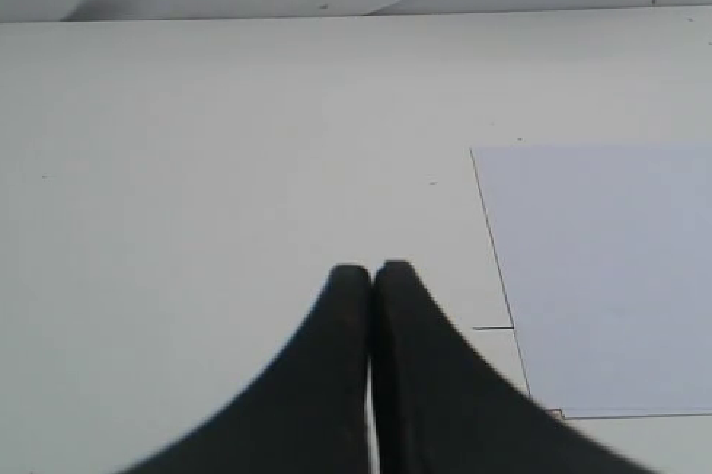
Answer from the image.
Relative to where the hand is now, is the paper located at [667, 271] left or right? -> right
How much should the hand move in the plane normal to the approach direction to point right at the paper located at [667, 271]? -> right 0.162 meters, then down 0.126 meters
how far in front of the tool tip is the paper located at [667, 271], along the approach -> approximately 0.243 meters
